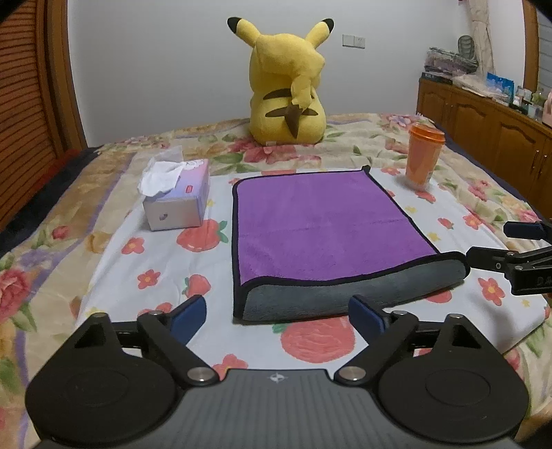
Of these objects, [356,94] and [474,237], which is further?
[356,94]

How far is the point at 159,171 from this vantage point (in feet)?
1.28

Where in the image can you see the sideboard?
(489, 122)

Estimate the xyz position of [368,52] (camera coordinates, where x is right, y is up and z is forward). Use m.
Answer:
(0.622, 1.297, 1.356)

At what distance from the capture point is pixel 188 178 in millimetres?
394

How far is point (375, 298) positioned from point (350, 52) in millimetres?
1764

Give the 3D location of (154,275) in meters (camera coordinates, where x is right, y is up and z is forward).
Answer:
(-0.162, -0.047, 0.306)

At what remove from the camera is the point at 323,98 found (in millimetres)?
1564

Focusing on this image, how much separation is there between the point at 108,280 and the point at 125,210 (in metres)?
0.22

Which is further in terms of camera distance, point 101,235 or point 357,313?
point 101,235

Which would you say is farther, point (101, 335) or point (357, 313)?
point (357, 313)

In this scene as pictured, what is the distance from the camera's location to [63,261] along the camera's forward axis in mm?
322

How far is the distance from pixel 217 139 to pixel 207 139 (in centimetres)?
3.8

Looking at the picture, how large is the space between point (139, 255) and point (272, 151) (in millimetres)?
469

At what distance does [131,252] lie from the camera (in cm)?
33.7

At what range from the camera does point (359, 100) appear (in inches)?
62.83

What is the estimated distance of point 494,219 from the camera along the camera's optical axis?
428 mm

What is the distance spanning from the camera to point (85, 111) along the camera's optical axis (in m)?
1.25
